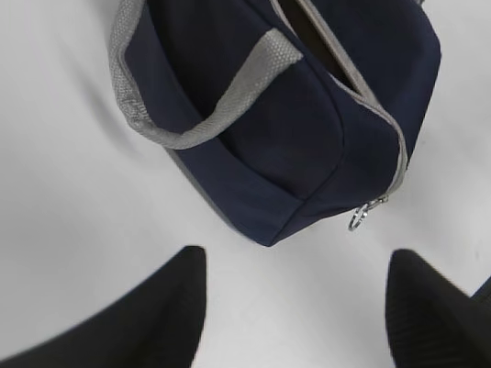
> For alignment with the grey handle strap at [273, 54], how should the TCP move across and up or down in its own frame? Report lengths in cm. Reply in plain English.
The in-plane displacement from the gripper axis to the grey handle strap at [273, 54] amounts to 1.3cm left and 5.0cm up.
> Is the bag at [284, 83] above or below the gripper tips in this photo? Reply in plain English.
The bag at [284, 83] appears above the gripper tips in the photo.
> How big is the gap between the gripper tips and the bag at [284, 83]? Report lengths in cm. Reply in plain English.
The gap from the gripper tips to the bag at [284, 83] is around 13.2cm.
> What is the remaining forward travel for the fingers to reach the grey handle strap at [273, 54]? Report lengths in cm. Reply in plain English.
Depth-wise, along the approach, the grey handle strap at [273, 54] lies in front of the fingers by 12.3cm.
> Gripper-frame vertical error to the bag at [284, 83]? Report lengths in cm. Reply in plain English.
The up/down offset of the bag at [284, 83] from the tool axis, in the gripper's frame, is 3.6cm up.
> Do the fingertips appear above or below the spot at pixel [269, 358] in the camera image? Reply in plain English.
The fingertips appear above the spot at pixel [269, 358] in the camera image.
